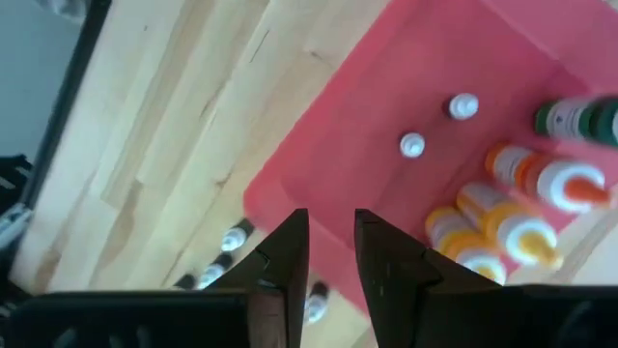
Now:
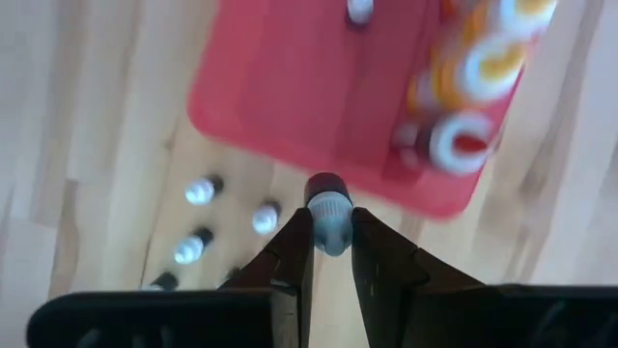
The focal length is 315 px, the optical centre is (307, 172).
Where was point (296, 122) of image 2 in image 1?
[327, 206]
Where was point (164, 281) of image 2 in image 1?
[184, 281]
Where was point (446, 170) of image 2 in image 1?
hidden
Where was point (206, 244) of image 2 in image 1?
[225, 269]
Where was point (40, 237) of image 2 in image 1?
[104, 213]
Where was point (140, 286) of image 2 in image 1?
[166, 277]
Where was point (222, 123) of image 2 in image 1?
[267, 184]
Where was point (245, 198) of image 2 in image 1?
hidden
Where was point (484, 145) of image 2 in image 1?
hidden
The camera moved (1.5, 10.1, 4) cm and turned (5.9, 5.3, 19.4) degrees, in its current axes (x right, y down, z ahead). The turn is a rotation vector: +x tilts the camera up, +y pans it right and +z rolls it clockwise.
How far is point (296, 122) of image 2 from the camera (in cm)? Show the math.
Same point in image 1: (327, 206)
Lens distortion: small
With the camera's turn undone = (327, 206) rotated by (-5.9, -5.3, -19.4) degrees = (314, 235)
Parallax in y = 235 − 122 = 113 px
Pixels from centre = 235 − 172 = 63 px
Depth = (focal length × move down − pixels from centre × move ahead) ÷ parallax = (315 × 10.1 − 63 × 4) ÷ 113 = (3181.5 − 252) ÷ 113 = 2929.5 ÷ 113 = 25.9 cm
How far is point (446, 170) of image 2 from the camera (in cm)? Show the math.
Same point in image 1: hidden, so can't triangulate
Depth by eye ≈ 16.8 cm
